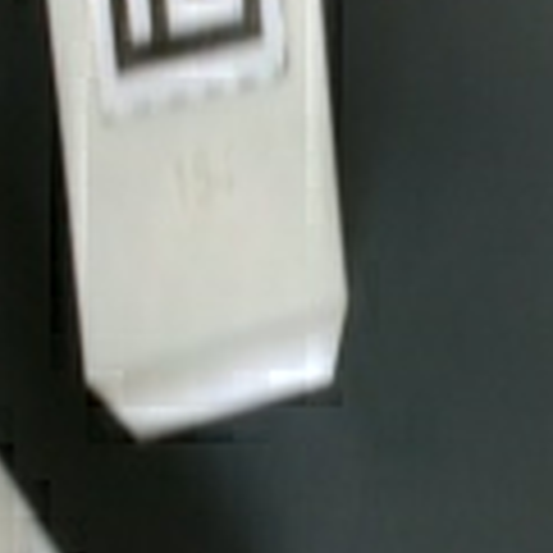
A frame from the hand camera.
What depth would a depth sensor at the camera report for the point at 454,431 in metres? Leave out the unit. 0.130
Along the camera's depth axis, how much farther is the point at 386,271 than the point at 171,15 in metres? Leave out the unit. 0.036
i need the depth for the point at 139,6
(in metres) Leave out the unit. 0.094
Give me the depth of the point at 445,157. (in metres) Leave out the unit. 0.130
